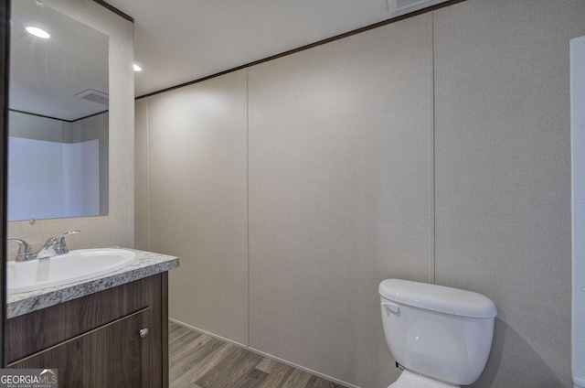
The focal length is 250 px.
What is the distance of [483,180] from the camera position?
4.32ft

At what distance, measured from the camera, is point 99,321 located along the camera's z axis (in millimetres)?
932

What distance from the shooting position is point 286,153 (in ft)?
6.20

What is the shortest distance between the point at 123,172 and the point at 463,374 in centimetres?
205

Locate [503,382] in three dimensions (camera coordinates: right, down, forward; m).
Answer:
(1.07, 0.95, 1.26)

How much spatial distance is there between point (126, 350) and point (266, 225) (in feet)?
3.72

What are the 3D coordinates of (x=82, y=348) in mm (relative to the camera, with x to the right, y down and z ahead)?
(-741, 544, 883)

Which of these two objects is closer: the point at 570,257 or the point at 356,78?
the point at 570,257

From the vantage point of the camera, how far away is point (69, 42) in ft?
4.16

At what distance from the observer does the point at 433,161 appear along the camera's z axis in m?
1.43

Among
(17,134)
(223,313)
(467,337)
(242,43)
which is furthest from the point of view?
(223,313)

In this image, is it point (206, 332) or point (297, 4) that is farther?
point (206, 332)

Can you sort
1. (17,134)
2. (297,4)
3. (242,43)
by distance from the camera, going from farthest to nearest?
(242,43) → (297,4) → (17,134)

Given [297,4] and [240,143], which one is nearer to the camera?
[297,4]

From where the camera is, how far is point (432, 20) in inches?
56.3

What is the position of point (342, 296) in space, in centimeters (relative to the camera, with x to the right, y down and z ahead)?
(34, 69, 169)

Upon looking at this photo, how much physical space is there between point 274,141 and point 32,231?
144 centimetres

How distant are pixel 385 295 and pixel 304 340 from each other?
0.85 m

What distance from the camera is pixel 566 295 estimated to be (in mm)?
1153

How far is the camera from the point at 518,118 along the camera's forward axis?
4.10 feet

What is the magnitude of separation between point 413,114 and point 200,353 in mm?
2360

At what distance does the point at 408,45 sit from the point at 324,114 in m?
0.62

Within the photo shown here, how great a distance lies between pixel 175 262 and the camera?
122 centimetres
